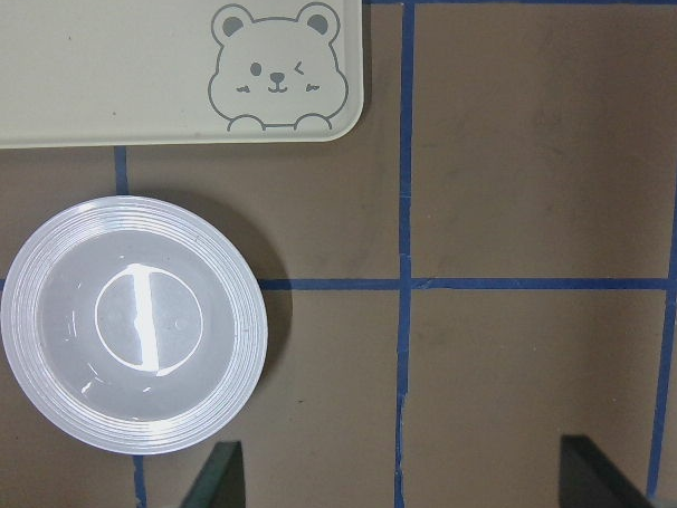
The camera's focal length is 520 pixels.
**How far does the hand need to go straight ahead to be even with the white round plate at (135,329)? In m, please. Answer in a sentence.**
The remaining forward travel before the fingers are even with the white round plate at (135,329) is 0.297 m.

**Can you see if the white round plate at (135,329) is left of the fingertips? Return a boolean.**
true

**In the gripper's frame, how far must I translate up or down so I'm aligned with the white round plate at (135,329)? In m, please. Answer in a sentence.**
The TCP, moving up or down in the gripper frame to center on the white round plate at (135,329), needs to go 0.035 m down.

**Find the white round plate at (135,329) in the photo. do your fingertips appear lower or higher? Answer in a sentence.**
In the photo, the fingertips appear lower than the white round plate at (135,329).

